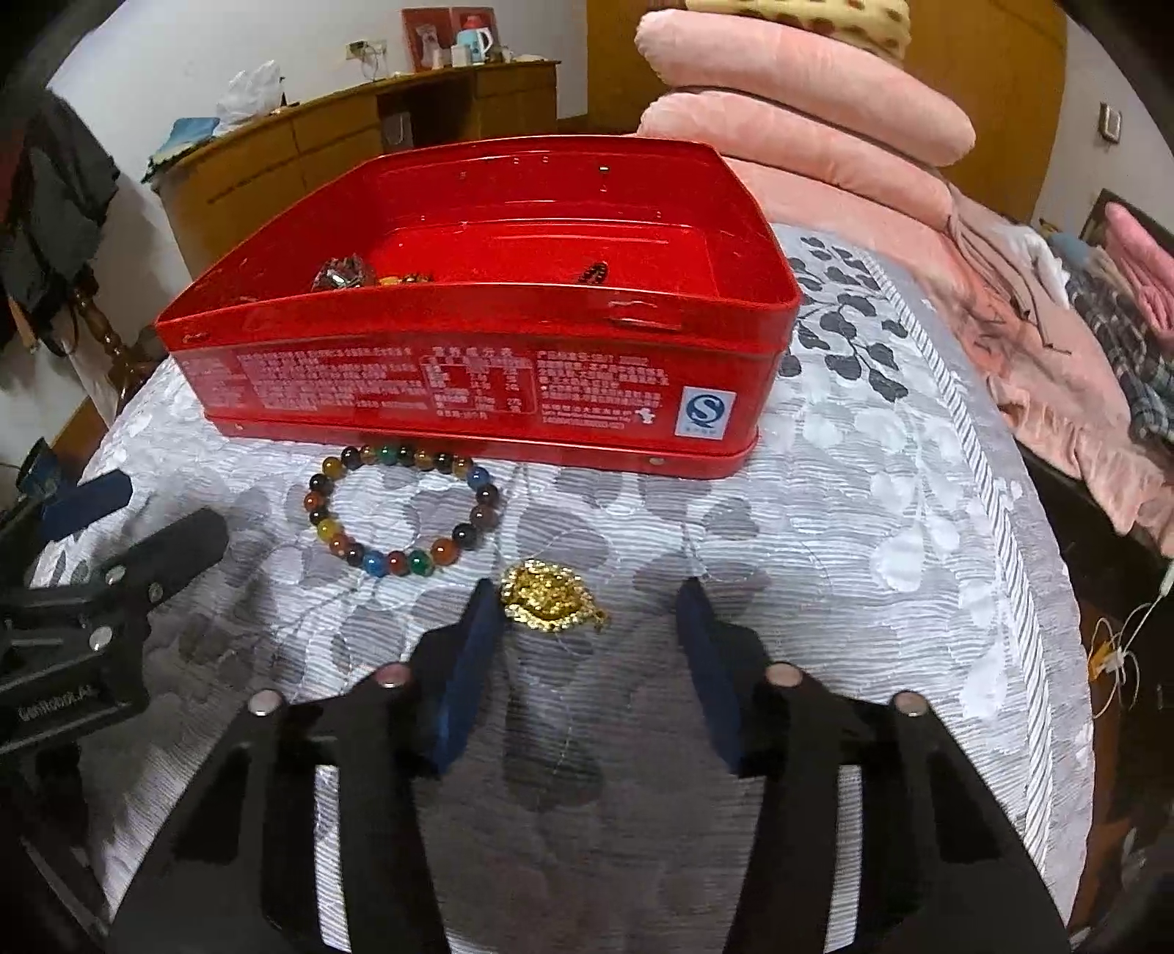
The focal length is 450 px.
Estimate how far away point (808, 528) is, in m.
0.137
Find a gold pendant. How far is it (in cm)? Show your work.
Location: (553, 595)
Opposite edges: (545, 633), (562, 565)
Apparent size = √((562 − 545)² + (633 − 565)²) = 70 px
Actual size ≈ 2.0 cm
Distance from the camera = focal length × actual size / apparent size = 450 × 2.0 / 70 = 12.9 cm
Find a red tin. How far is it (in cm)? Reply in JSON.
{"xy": [470, 382], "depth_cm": 12.7}
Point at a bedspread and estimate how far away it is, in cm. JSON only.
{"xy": [880, 514], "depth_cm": 13.9}
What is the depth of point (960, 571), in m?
0.123
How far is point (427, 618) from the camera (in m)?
0.120
